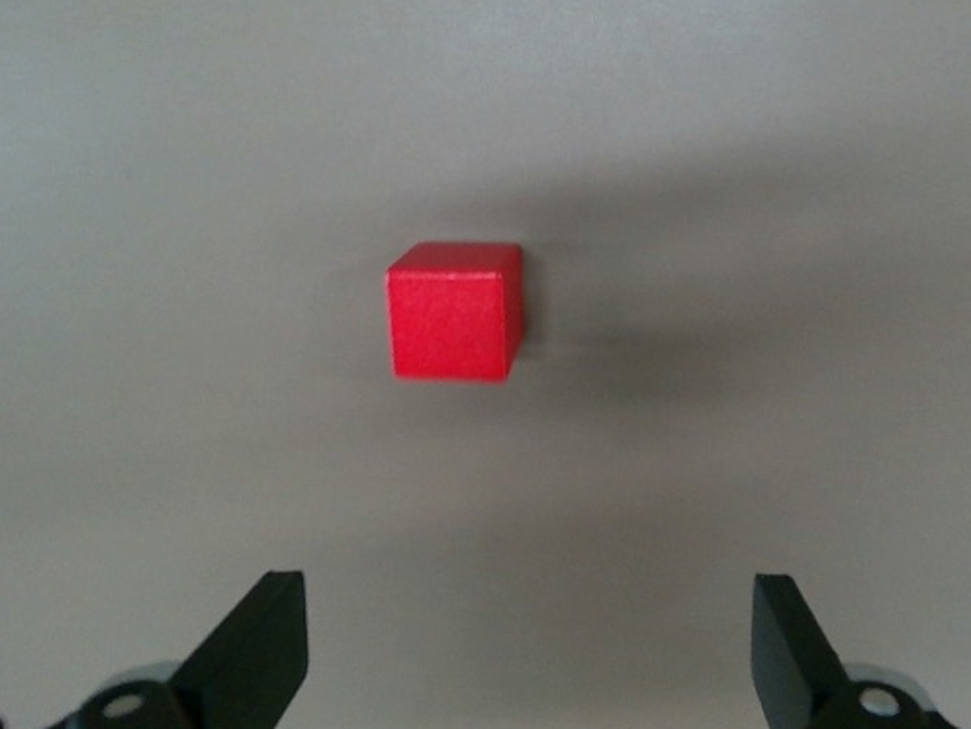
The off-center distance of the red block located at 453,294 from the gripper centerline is 4.1 centimetres to the left.
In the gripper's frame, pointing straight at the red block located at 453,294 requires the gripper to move up.
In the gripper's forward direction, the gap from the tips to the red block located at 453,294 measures 14.7 centimetres.
